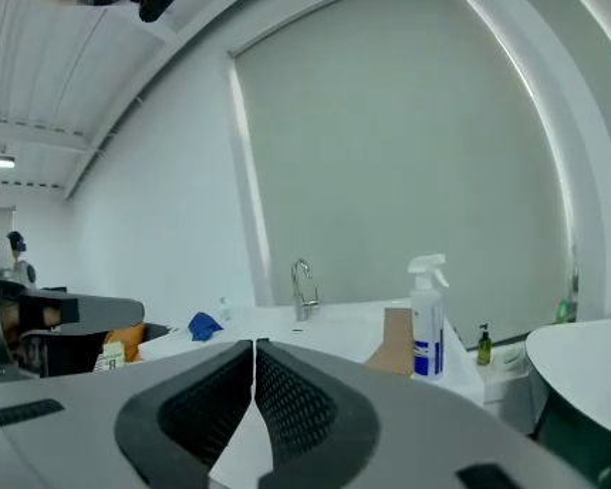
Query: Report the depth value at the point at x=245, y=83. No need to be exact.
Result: 121 centimetres.
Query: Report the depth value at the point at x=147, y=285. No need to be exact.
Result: 139 centimetres.
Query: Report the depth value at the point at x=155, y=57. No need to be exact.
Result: 108 centimetres.
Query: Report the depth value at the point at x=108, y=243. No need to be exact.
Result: 166 centimetres.
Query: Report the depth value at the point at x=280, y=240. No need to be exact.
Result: 117 centimetres.
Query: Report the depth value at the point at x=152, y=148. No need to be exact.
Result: 134 centimetres.
